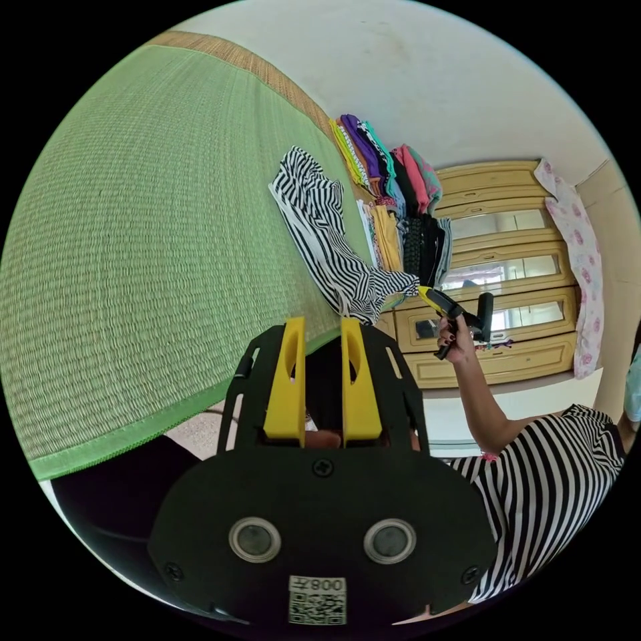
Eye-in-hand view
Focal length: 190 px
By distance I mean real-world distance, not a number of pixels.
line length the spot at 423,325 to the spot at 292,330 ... 134.3 centimeters
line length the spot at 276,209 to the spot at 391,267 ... 46.9 centimeters
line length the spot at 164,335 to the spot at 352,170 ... 78.8 centimeters
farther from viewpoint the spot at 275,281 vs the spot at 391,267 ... the spot at 391,267
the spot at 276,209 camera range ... 22.0 centimeters
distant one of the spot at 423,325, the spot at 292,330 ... the spot at 423,325
